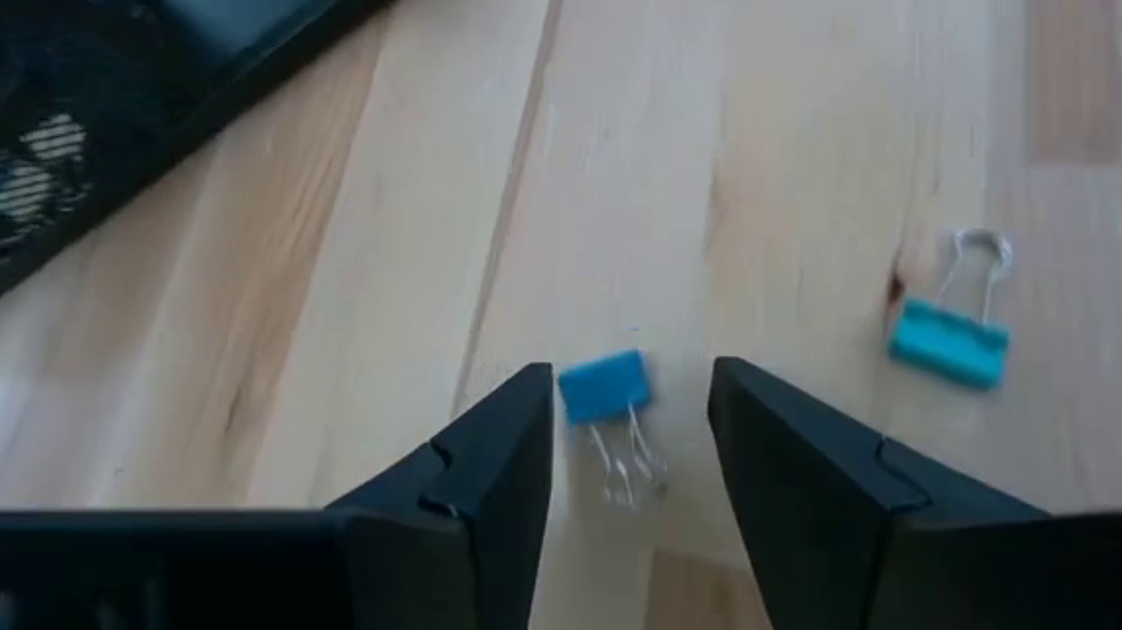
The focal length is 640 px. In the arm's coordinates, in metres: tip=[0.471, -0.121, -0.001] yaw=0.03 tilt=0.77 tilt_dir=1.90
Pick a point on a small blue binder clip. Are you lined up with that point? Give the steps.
Small blue binder clip: pixel (605, 390)
Going straight down, the gripper lands at: (637, 392)
Gap right in the picture ≈ -0.005 m
Gap up in the picture ≈ 0.000 m
Picture right, in the arm's axes = (cos(yaw), sin(yaw)) = (cos(0.03), sin(0.03)) = (1.000, 0.030)
Picture up, in the arm's axes = (-sin(yaw), cos(yaw)) = (-0.030, 1.000)
Move = gap right × picture right + gap up × picture up = -0.005 × (1.000, 0.030) + 0.000 × (-0.030, 1.000) = (-0.005, 0.000) m
Target = tip + move = (0.471, -0.121) + (-0.005, 0.000) = (0.466, -0.121) m
Distance to move = √((-0.005)² + 0.000²) = 0.005 m
Lined up (within 0.02 m)? 0.005 < 0.02, so yes
